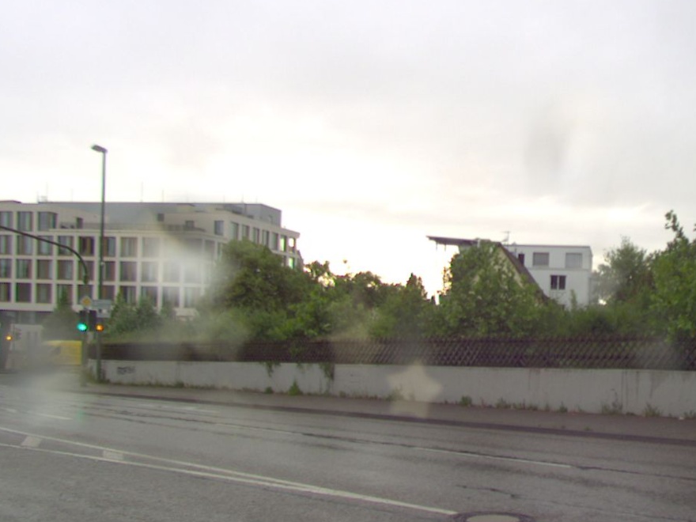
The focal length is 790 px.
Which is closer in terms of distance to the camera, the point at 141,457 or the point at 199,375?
the point at 141,457

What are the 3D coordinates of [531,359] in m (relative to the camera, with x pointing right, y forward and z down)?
(4.14, 17.39, 2.16)

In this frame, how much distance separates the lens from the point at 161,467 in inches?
417

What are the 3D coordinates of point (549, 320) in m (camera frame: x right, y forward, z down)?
(5.50, 21.02, 1.57)

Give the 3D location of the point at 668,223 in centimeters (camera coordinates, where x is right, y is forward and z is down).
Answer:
(670, 1583, -81)

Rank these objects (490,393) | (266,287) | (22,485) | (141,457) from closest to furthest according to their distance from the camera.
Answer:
(22,485) < (141,457) < (490,393) < (266,287)

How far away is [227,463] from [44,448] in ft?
13.5

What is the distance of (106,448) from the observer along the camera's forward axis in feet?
43.5

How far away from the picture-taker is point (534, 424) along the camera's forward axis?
600 inches

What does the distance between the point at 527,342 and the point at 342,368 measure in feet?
22.9

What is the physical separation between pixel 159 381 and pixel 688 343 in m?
22.7

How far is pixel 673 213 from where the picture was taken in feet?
51.9

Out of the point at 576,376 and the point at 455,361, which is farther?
the point at 455,361

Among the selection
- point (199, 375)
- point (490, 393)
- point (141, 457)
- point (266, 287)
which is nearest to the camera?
point (141, 457)

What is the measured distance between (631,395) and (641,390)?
0.26 metres

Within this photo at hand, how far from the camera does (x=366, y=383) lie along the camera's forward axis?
72.0 ft

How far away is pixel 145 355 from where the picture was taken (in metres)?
33.7

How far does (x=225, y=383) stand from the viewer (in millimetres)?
28087

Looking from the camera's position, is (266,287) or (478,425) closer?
(478,425)

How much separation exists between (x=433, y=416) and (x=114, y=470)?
866cm

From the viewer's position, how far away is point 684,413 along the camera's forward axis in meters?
14.3

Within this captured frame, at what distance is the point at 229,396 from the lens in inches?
1090

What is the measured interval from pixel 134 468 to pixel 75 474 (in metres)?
0.66
